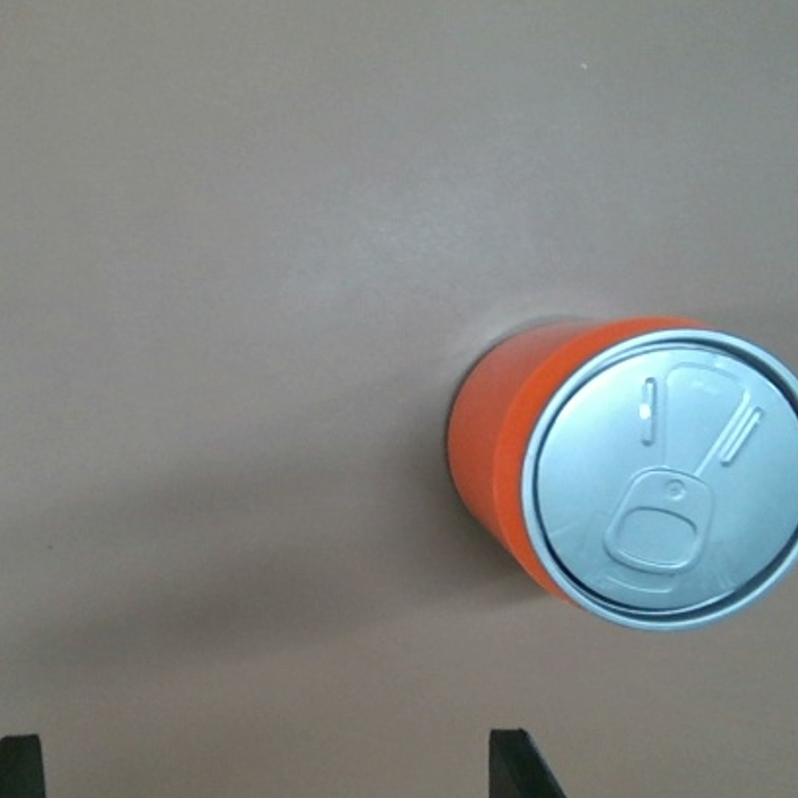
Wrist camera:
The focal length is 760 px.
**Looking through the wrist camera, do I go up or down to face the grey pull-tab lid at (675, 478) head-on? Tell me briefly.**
Up, toward the grey pull-tab lid at (675, 478).

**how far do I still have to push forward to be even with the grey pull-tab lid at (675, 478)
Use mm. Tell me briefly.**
That'd be 245 mm.

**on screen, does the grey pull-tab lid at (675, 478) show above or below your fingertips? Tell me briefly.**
The grey pull-tab lid at (675, 478) appears above the fingertips in the picture.

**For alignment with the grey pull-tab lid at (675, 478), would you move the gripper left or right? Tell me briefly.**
Right!

